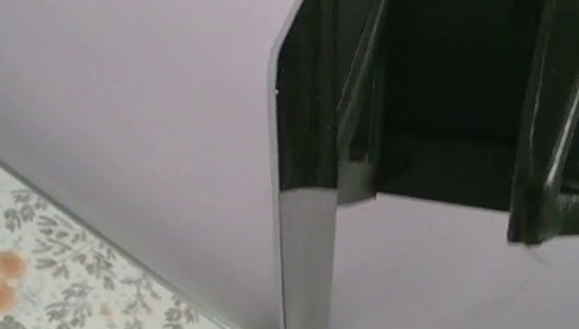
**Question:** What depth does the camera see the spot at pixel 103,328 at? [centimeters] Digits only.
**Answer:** 62.9

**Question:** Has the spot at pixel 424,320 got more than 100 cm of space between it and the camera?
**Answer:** Nope.

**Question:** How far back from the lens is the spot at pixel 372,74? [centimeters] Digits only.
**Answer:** 16.9

